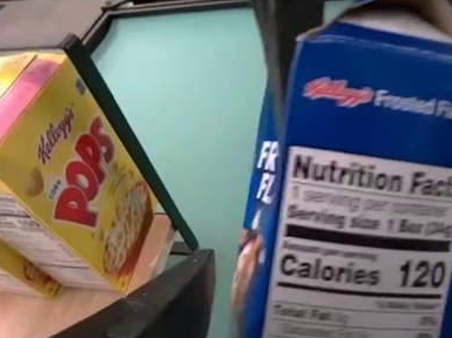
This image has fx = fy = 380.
from the fingertips, is the box at x=19, y=154 under 0.072 metres away
No
